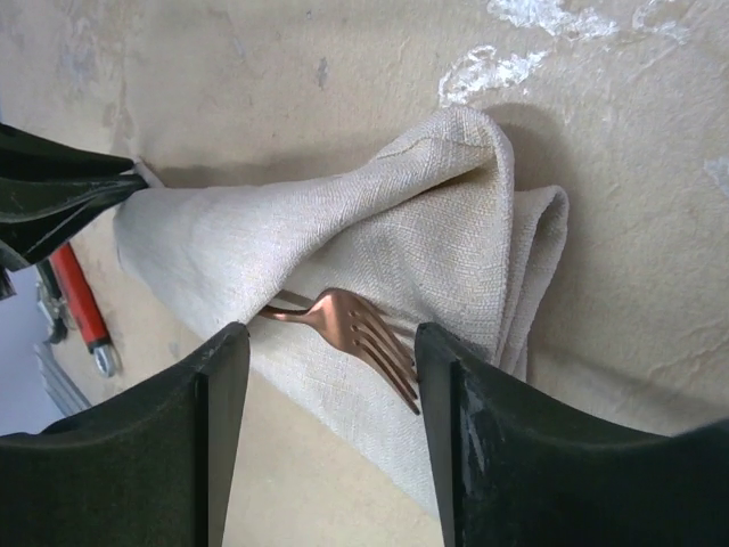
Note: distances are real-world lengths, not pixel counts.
d(point x=385, y=495, point x=335, y=38)	19.0 cm
camera depth of point x=625, y=334	13.5 cm
lens-to-point x=3, y=41 distance	42.3 cm
camera range to point x=335, y=38	17.5 cm
